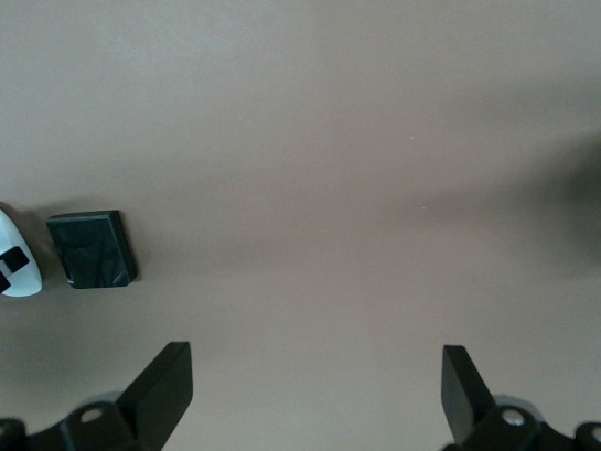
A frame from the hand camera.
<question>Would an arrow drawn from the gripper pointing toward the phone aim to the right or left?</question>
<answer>left</answer>
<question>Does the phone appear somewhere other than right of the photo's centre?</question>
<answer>yes</answer>
